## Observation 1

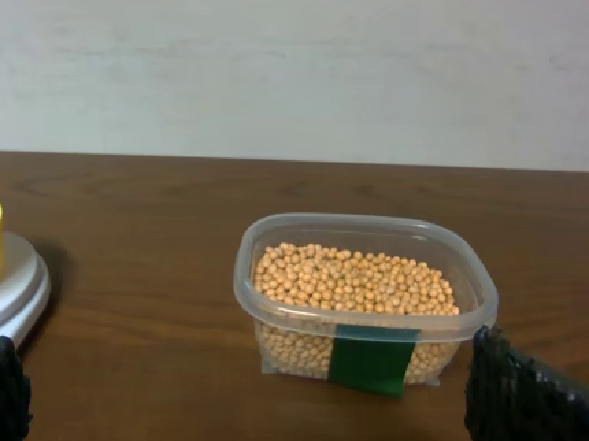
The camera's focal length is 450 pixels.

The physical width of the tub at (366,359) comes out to 155 mm.
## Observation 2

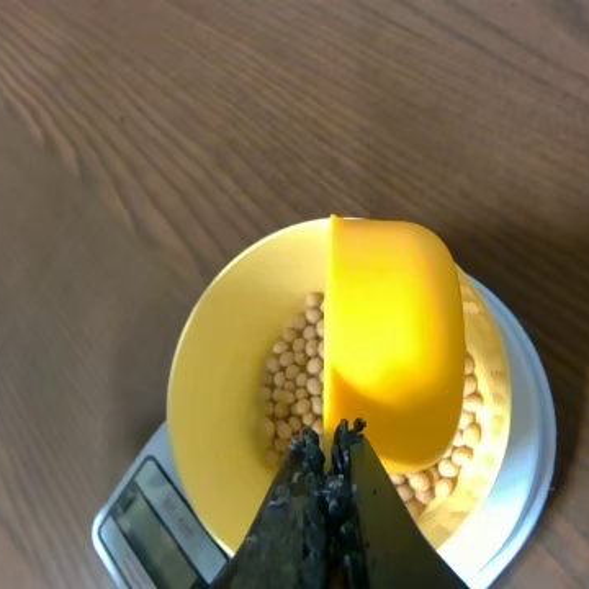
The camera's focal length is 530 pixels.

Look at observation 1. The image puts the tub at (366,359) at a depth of 269 mm.
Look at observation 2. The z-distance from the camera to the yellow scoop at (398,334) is 113 mm.
